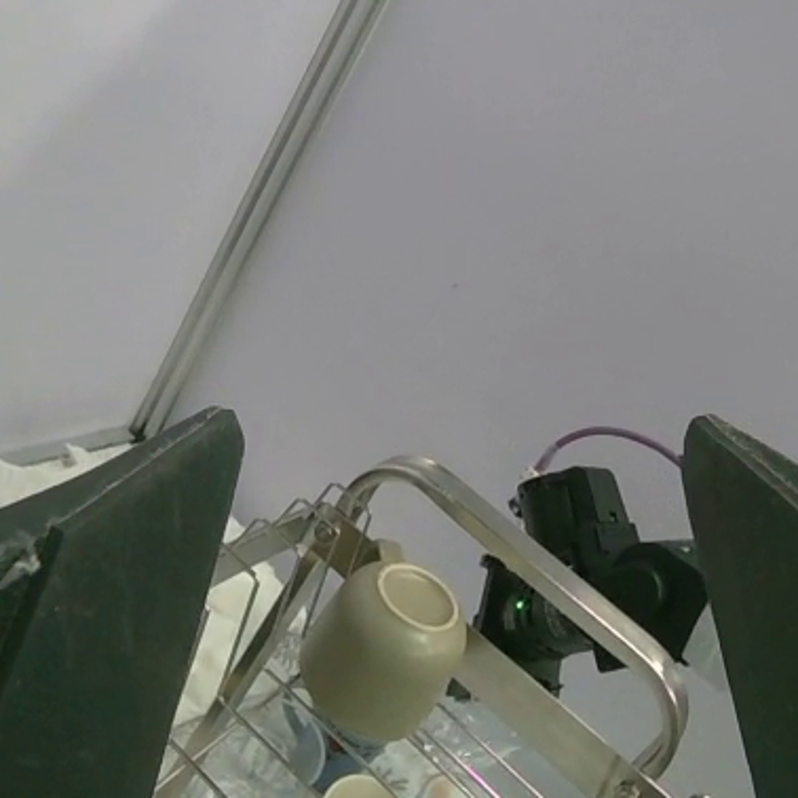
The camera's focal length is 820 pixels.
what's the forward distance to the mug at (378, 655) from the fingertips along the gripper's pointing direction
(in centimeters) 3.1 cm
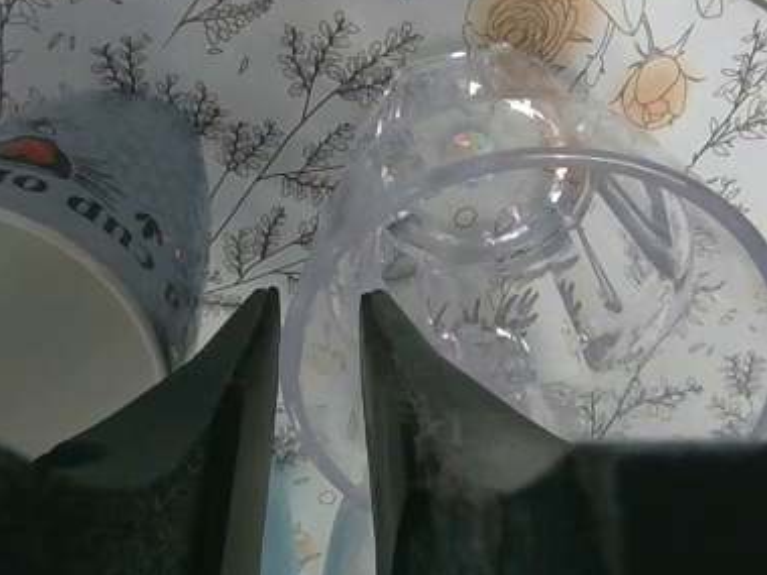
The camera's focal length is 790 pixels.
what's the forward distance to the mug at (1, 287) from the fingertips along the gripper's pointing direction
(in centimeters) 1.1 cm
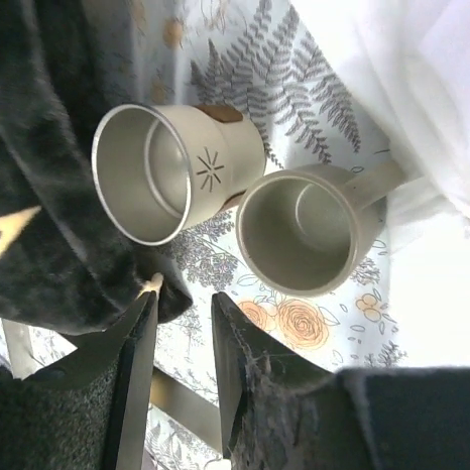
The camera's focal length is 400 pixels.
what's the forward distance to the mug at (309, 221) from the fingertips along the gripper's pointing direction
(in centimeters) 8.2 cm
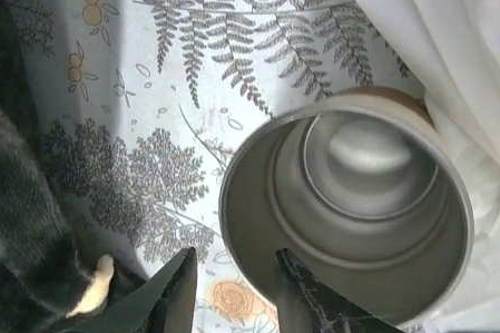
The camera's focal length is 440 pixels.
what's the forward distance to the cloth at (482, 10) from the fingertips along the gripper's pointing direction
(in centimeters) 3.9 cm
